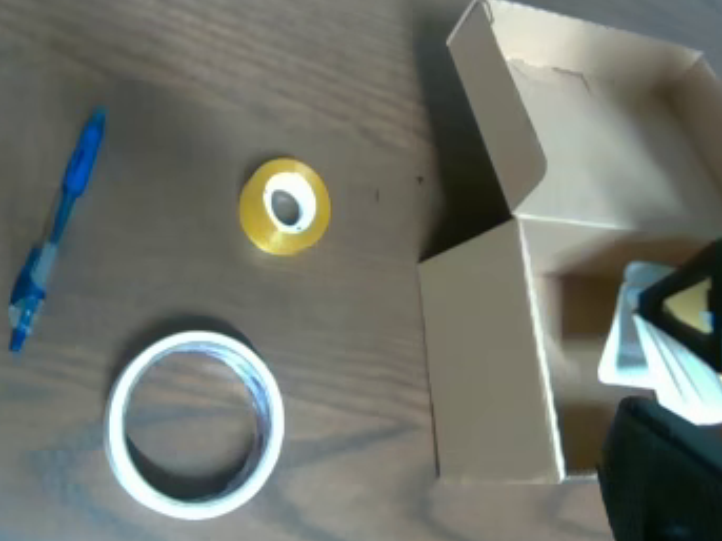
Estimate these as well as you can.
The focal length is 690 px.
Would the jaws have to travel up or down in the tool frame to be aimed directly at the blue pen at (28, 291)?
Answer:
Down
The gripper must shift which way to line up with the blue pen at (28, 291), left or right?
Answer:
Left
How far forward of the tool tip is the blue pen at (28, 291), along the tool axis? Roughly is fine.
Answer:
22 centimeters
